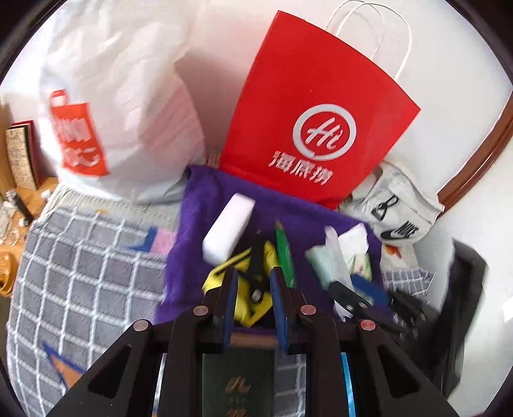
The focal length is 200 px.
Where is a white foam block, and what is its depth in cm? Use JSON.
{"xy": [221, 239], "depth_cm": 21.0}
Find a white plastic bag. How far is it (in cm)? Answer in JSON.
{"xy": [120, 128], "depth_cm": 12.1}
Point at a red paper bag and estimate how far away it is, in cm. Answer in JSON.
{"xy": [319, 114], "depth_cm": 20.1}
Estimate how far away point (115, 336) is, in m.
0.152
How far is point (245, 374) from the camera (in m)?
0.135
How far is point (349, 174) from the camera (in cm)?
27.8
